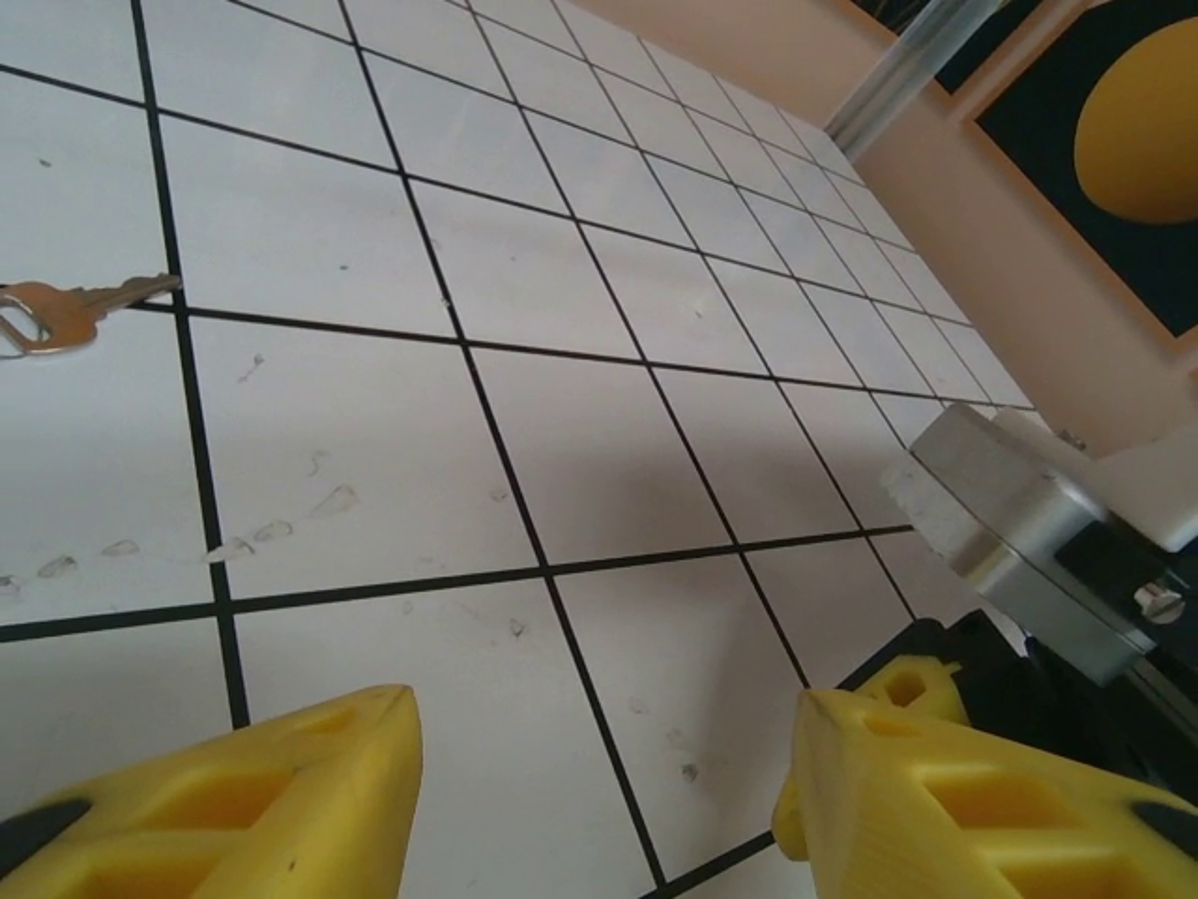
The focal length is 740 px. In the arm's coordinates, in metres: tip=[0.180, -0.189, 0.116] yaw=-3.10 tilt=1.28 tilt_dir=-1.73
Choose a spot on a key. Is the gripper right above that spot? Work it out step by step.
Key: pixel (64, 313)
Where the gripper would land: (326, 897)
Error right in the picture ≈ -0.109 m
Error up in the picture ≈ 0.129 m
Picture right, in the arm's axes = (cos(yaw), sin(yaw)) = (cos(-3.10), sin(-3.10)) = (-0.999, -0.042)
Picture up, in the arm's axes = (-sin(yaw), cos(yaw)) = (0.042, -0.999)
Move = error right * picture right + error up * picture up = -0.109 * (-0.999, -0.042) + 0.129 * (0.042, -0.999) = (0.114, -0.124) m
Goal = tip + move = (0.180, -0.189) + (0.114, -0.124) = (0.294, -0.313) m
Length of the move = sqrt(0.114^2 + (-0.124)^2) = 0.168 m
Lined up (within 0.02 m)? 0.168 >= 0.02, so no
